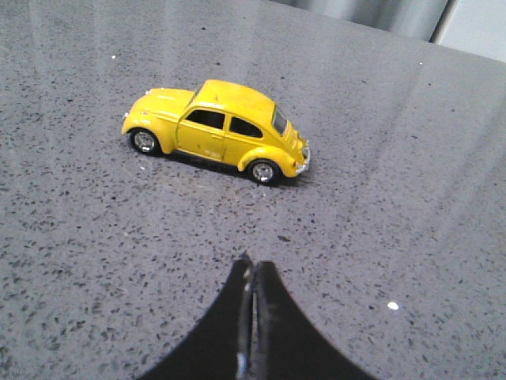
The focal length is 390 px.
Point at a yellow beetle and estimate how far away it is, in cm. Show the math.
Location: (225, 122)
Edges: (133, 104), (308, 148)
Apparent size = sqrt((308 - 133)^2 + (148 - 104)^2) = 180 px
Physical size ≈ 10.4 cm
Distance from the camera = focal length * physical size / apparent size = 390 * 10.4 / 180 = 22.5 cm
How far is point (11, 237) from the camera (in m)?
0.159
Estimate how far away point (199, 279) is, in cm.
16.2
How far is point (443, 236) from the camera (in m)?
0.218
